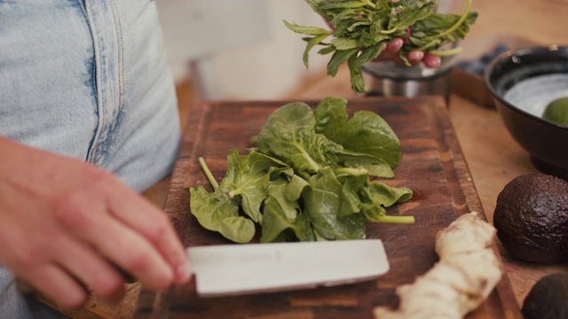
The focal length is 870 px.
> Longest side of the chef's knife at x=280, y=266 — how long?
~0.28 m
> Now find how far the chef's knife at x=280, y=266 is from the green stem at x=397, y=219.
~0.14 m
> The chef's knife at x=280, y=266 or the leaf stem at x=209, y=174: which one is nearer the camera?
the chef's knife
